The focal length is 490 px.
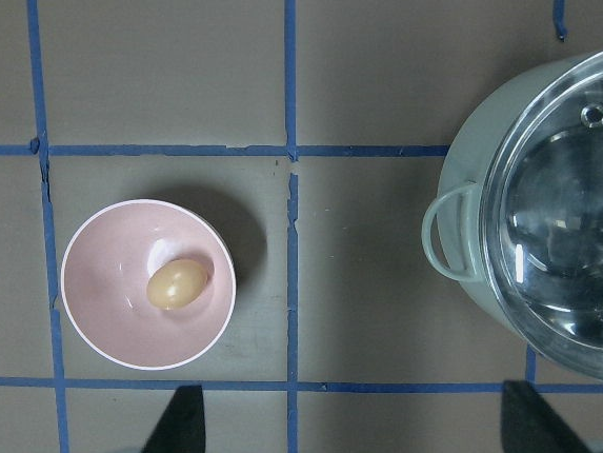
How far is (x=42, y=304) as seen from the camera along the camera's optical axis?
1.640 ft

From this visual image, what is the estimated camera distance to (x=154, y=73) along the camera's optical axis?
18.05 inches

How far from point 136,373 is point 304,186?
0.26 meters

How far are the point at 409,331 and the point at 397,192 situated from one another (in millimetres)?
140

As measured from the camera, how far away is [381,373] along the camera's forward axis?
496mm

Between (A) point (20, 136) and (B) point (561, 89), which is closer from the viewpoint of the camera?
(B) point (561, 89)

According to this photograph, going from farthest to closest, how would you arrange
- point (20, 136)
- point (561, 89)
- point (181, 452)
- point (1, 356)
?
point (1, 356) → point (20, 136) → point (561, 89) → point (181, 452)

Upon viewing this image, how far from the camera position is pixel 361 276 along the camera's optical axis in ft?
1.58

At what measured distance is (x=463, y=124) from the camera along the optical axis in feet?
1.41

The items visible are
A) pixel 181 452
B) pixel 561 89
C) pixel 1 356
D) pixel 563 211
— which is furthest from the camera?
pixel 1 356

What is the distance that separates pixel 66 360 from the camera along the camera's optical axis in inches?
20.05

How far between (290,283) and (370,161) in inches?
5.63

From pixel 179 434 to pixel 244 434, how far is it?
1.398 feet

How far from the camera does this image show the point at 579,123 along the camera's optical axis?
1.223ft

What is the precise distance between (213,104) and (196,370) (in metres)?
0.27

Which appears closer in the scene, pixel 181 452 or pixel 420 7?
pixel 181 452

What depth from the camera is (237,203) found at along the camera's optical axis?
476 millimetres

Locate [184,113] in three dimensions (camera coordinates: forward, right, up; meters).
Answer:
(0.463, -0.111, 0.107)

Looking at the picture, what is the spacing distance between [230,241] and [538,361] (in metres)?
0.33

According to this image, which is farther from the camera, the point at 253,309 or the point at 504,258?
the point at 253,309

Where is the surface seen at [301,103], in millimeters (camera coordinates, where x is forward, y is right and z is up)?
(458, 0, 115)

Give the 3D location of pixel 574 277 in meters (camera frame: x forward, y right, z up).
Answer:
(0.395, 0.223, -0.042)

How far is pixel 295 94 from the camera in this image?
45.7 cm
